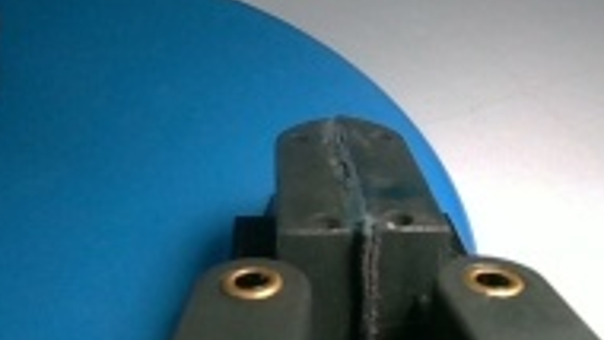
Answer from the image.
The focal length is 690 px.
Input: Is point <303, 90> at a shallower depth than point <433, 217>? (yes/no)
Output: no
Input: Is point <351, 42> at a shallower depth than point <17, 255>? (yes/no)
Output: no
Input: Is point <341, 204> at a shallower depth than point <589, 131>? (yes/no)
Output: yes
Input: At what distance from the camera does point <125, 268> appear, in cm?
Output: ~11cm
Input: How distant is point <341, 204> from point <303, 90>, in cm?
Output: ~7cm
